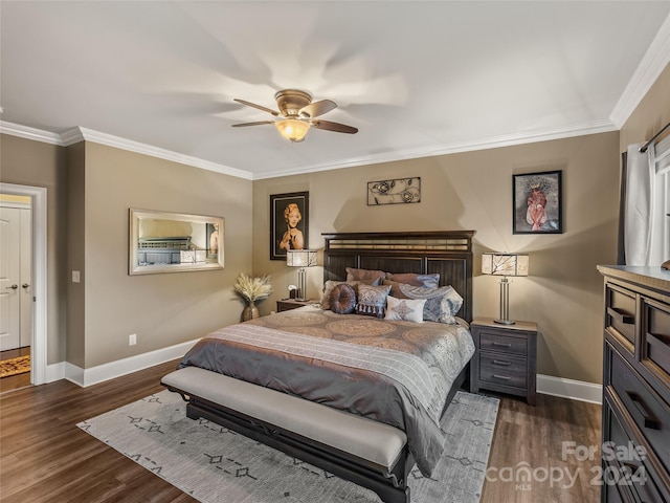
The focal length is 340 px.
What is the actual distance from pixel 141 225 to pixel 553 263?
4729mm

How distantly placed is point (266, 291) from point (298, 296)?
2.16 ft

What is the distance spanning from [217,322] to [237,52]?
402 centimetres

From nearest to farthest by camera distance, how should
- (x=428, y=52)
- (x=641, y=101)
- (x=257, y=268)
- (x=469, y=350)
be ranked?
1. (x=428, y=52)
2. (x=641, y=101)
3. (x=469, y=350)
4. (x=257, y=268)

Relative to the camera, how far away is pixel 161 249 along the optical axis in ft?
14.4

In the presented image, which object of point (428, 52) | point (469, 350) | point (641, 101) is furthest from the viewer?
point (469, 350)

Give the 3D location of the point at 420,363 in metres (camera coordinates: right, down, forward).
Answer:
(0.61, 0.80, 2.40)

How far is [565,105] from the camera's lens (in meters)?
2.88

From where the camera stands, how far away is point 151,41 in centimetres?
202

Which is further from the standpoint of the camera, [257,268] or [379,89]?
[257,268]

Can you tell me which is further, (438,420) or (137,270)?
(137,270)

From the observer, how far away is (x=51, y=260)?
3760mm

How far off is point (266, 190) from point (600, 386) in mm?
4994

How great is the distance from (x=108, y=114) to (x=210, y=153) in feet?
4.64

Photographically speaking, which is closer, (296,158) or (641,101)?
(641,101)

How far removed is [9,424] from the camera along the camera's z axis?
2.87 metres

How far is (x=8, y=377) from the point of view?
3877mm

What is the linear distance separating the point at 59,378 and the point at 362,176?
173 inches

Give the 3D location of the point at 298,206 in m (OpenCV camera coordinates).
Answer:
(-0.57, -0.70, 5.27)

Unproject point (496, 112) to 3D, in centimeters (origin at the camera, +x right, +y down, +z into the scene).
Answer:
(146, -126, 304)

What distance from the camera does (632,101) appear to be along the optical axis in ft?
8.68

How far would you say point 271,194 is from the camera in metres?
5.55

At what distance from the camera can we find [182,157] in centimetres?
456
